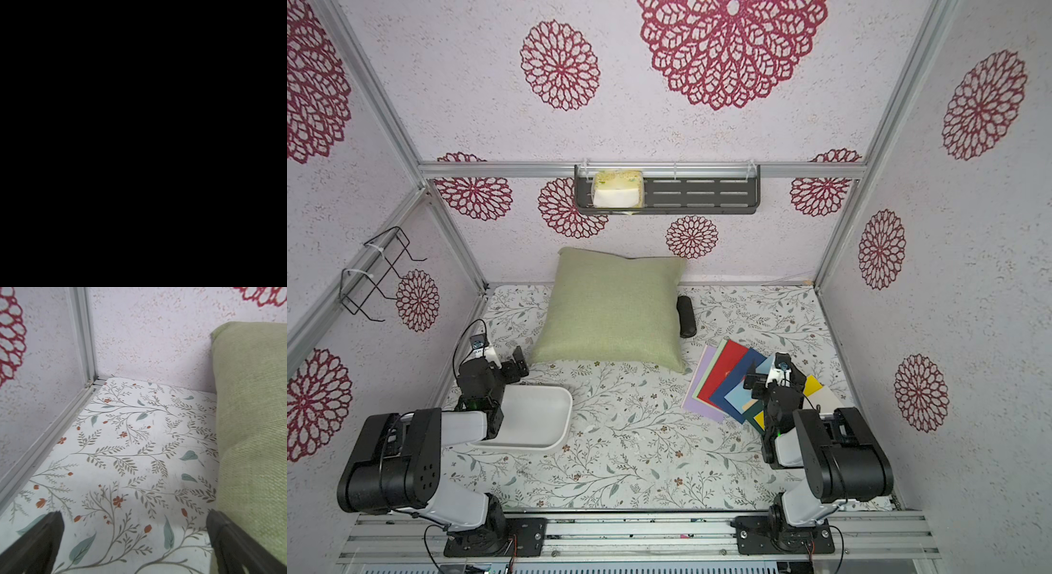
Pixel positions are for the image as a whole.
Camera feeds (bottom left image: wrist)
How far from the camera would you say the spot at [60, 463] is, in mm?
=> 237 millimetres
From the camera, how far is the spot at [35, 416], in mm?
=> 315 millimetres
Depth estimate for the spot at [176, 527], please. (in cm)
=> 18.9 centimetres
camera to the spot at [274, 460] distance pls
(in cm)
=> 12.8 centimetres
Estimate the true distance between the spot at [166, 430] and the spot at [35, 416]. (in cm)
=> 25.9 centimetres
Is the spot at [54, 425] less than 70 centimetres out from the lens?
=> yes
